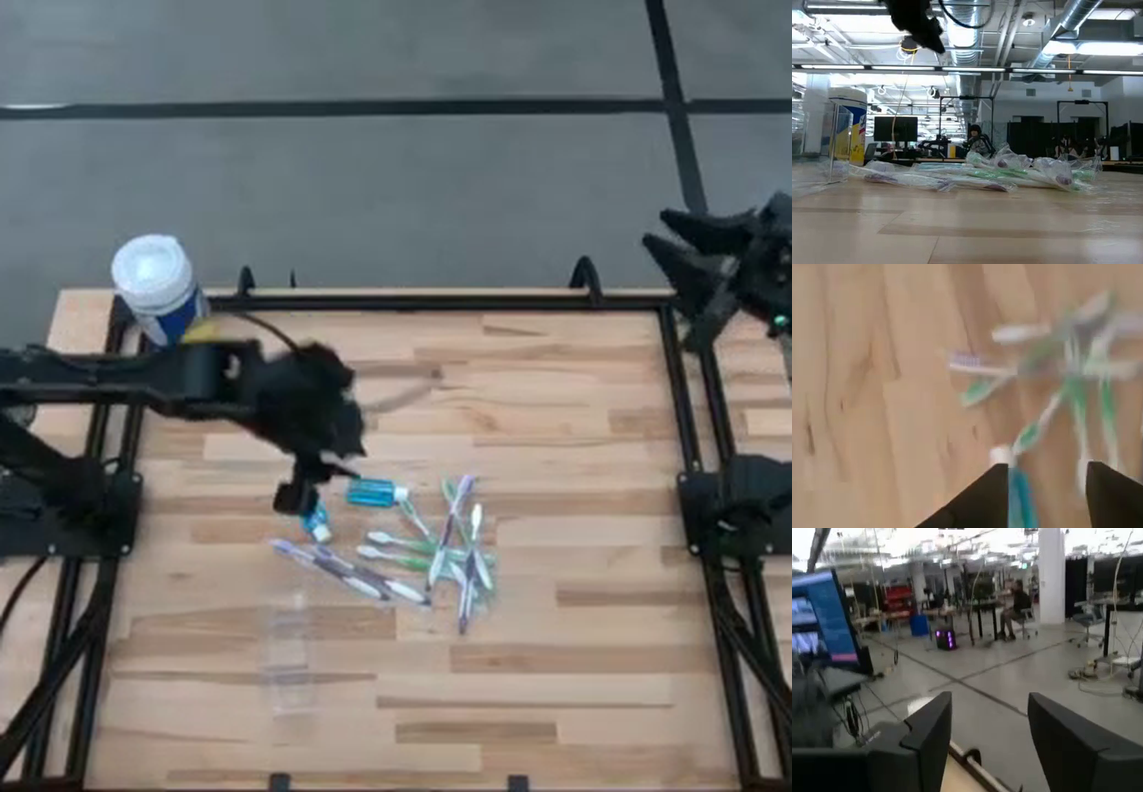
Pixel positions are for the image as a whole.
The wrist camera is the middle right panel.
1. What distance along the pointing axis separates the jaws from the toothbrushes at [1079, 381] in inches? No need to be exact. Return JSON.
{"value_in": 9}
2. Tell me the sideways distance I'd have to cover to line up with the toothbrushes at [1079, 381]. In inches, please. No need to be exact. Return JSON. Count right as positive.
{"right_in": 2}
